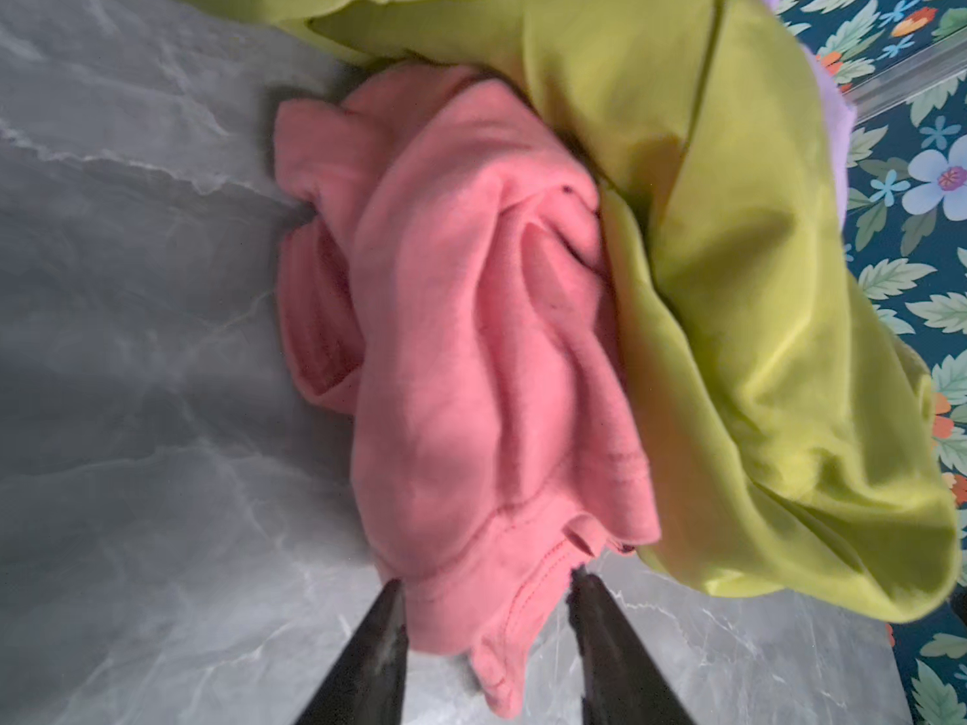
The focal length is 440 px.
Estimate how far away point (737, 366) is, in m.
0.134
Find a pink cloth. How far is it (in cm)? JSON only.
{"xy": [445, 304], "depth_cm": 10.6}
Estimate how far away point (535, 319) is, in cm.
11.5
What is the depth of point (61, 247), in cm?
11.5
